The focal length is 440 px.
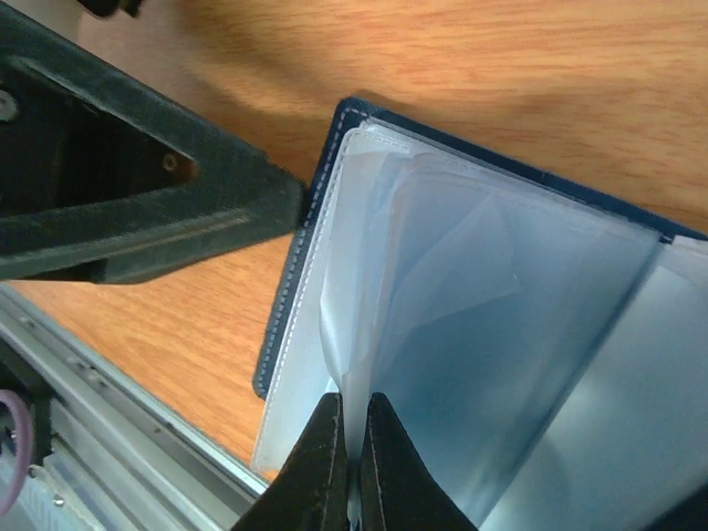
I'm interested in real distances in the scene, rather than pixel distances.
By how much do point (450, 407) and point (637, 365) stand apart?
0.043m

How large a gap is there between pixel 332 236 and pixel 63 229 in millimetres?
64

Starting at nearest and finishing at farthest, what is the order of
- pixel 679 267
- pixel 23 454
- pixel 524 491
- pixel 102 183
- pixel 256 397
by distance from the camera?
pixel 679 267
pixel 524 491
pixel 102 183
pixel 256 397
pixel 23 454

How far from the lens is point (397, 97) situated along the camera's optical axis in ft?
0.371

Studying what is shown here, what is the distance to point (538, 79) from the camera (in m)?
0.093

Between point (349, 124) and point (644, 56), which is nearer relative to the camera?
point (644, 56)

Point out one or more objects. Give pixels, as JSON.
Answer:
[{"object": "clear sleeves", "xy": [465, 288]}]

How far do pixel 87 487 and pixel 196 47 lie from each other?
255mm

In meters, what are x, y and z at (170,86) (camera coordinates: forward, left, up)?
(0.170, 0.071, 0.069)

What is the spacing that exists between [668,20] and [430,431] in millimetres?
101

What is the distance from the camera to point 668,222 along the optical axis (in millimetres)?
82

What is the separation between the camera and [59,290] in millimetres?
258

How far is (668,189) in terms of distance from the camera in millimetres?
82

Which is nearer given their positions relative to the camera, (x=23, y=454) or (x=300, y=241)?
(x=300, y=241)

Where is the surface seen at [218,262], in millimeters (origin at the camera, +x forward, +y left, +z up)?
(165, 50, 0)

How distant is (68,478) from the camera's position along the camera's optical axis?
270 mm

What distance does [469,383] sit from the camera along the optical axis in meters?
0.106

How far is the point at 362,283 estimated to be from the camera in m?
0.114
